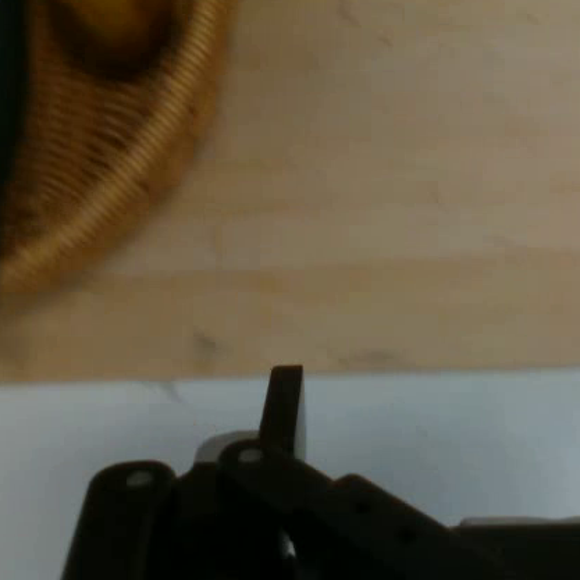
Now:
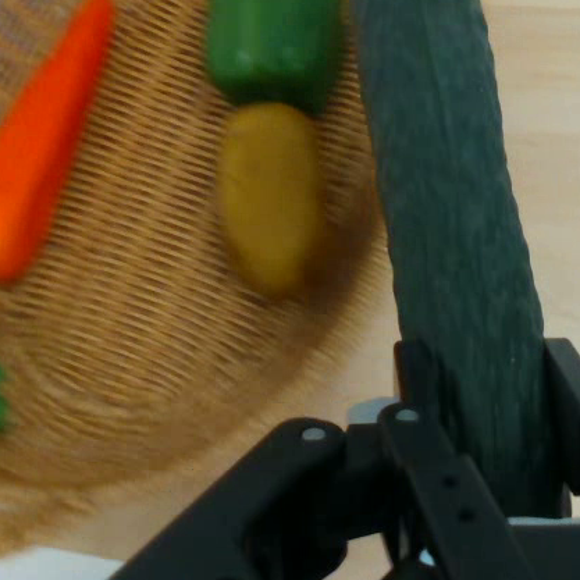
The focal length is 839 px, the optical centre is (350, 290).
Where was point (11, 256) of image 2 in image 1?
out of view
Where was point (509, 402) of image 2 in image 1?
out of view
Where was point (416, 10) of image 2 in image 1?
out of view
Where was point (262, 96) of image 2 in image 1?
out of view
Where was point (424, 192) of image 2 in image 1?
out of view
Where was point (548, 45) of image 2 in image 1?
out of view
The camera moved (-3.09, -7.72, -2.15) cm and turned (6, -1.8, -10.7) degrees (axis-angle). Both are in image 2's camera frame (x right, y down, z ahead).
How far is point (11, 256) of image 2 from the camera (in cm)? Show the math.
In image 1: out of view, so can't triangulate
Estimated depth ~ 40.0 cm
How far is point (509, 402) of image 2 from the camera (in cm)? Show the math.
In image 1: out of view, so can't triangulate
Estimated depth ~ 17.7 cm
